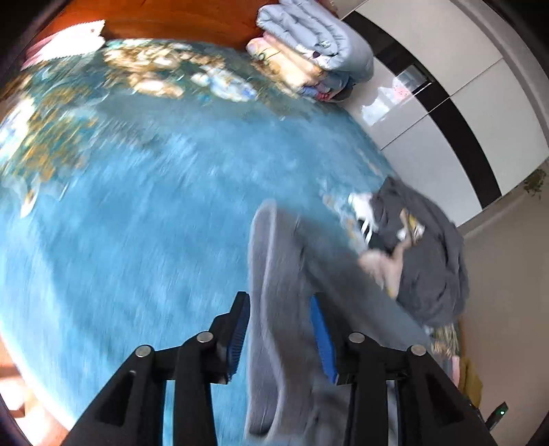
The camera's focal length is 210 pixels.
Give the depth of the surface at (257, 309) relative to the camera.
=> 7.5in.
If you stretched a string from the surface at (149, 255) straight to the surface at (257, 309), how long would it be?
=> 4.3in.
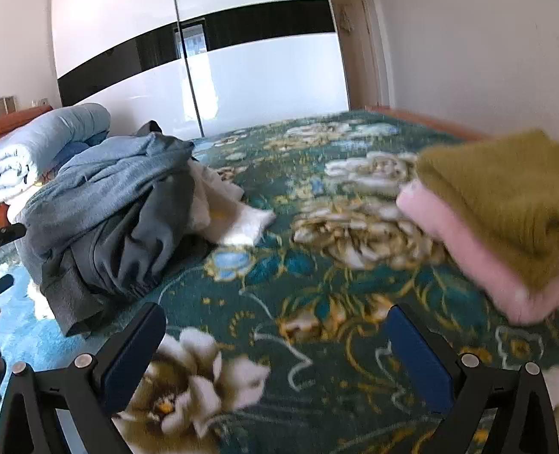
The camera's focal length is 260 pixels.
Give the depth of the surface at (216, 422) relative to the camera.
=> 5.9in.
If you stretched a string from the surface at (178, 86) straight to the surface at (216, 422), how long would it be?
=> 72.3in.
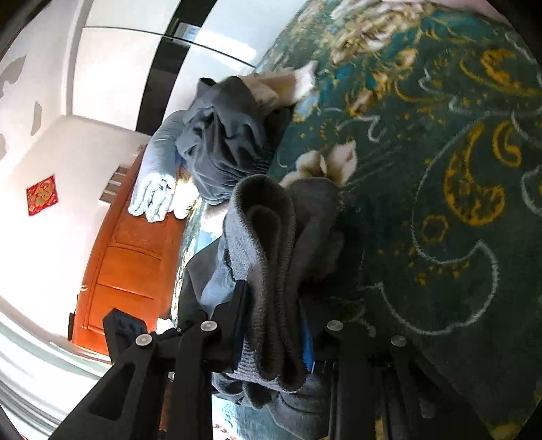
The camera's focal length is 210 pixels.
Give the depth of the surface at (410, 212) relative to the camera.
=> 4.4in.
If you stretched a string from the surface at (87, 214) straight to the surface at (279, 161), how long would it be?
=> 65.7in.
